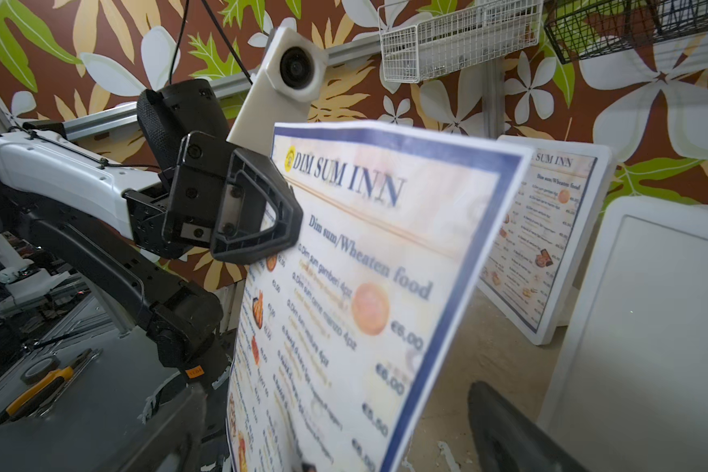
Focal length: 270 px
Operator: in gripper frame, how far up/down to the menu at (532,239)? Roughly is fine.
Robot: down: 6 cm
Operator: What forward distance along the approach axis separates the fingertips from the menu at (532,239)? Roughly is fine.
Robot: 24 cm
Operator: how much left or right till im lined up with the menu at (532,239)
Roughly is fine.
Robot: right: 24 cm
